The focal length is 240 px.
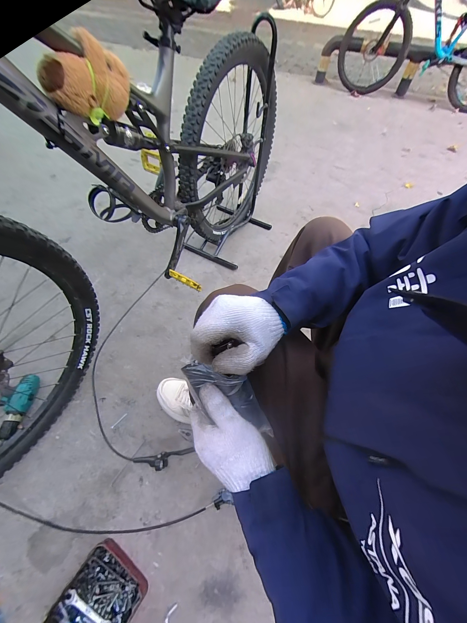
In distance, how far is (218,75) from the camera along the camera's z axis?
0.68 meters

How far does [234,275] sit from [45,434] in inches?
34.29

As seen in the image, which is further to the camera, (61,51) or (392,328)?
(61,51)

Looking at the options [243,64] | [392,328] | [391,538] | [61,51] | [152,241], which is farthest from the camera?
[152,241]

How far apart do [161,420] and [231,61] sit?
1115mm

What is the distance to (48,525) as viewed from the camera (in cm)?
60.7

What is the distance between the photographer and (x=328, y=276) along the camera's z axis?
338mm

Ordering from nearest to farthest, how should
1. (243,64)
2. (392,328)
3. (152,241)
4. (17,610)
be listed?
1. (392,328)
2. (17,610)
3. (243,64)
4. (152,241)

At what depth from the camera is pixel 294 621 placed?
0.21 meters

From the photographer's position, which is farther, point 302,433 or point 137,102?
point 137,102

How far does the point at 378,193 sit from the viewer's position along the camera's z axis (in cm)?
148.1

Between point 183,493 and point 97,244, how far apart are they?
113.9 centimetres

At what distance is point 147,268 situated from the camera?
111.9 centimetres

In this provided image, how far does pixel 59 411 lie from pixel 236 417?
732mm

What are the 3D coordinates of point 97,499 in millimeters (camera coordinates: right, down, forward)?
(-365, 505, 642)

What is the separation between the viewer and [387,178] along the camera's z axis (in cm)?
161.7

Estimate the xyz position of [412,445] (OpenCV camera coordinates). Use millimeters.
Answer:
(118, 89, 157)

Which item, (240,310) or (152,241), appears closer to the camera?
(240,310)

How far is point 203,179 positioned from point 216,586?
1293 mm

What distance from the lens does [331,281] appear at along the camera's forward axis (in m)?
0.34

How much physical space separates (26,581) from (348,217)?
1.79m

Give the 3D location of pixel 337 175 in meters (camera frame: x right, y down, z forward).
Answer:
(0.682, -0.894, 1.564)

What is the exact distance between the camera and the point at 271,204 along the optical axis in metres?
1.36
